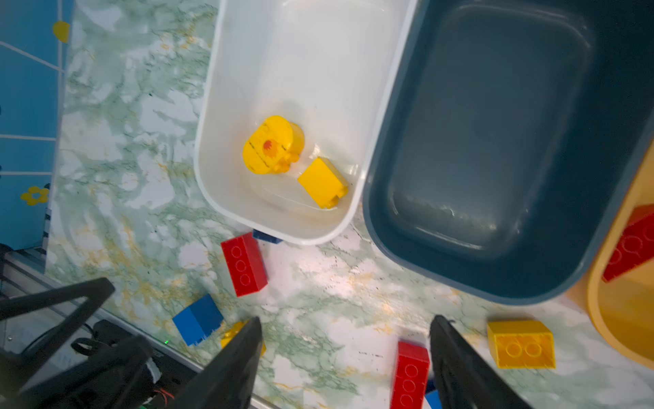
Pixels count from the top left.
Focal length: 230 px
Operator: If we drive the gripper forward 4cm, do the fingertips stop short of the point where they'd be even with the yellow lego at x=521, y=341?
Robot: Yes.
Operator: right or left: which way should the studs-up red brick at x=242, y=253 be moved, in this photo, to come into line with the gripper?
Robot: Right.
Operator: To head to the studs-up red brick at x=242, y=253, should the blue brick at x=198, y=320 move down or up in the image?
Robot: Up.
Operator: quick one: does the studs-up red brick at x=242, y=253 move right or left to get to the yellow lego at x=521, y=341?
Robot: Right.
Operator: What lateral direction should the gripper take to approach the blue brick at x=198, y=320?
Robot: Left.
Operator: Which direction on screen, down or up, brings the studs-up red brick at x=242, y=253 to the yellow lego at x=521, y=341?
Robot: Down.
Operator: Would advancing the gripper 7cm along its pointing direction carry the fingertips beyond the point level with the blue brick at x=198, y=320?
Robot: No.
